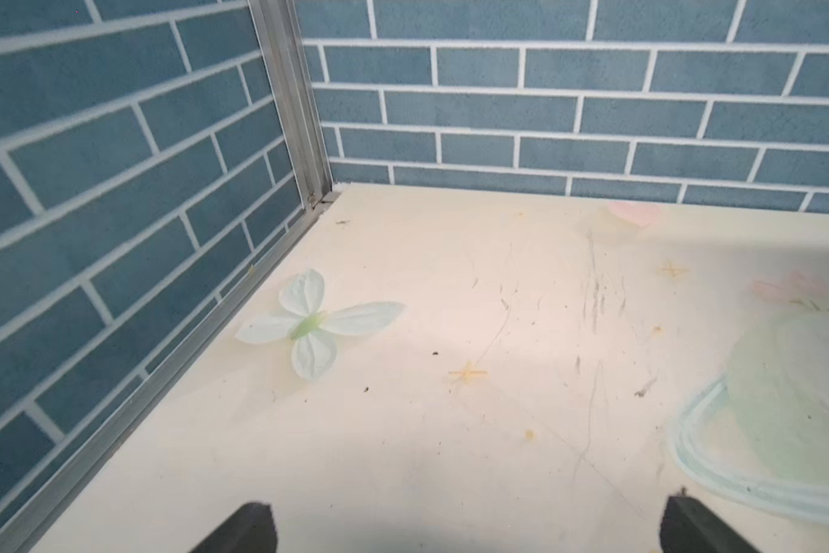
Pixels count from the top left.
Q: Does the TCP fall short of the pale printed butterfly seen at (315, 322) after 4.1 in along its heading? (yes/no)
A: yes
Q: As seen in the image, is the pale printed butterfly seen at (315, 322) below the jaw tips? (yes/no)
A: no
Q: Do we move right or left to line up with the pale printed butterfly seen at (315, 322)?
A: left
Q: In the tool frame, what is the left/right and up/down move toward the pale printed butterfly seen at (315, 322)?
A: 4.4 in left; 3.2 in down
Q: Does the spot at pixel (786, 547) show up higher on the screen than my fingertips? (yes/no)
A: no
